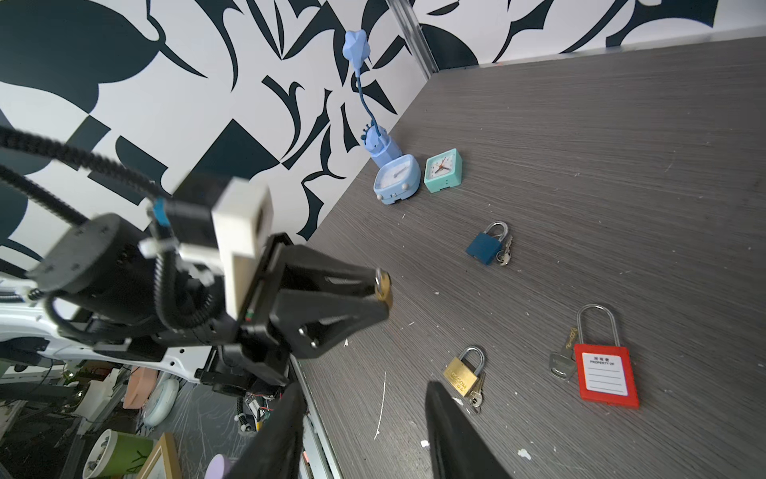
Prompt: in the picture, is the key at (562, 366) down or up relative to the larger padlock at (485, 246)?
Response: down

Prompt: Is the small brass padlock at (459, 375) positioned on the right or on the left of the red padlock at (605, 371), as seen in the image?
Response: left

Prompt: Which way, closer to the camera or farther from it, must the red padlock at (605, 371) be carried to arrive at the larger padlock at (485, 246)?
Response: farther

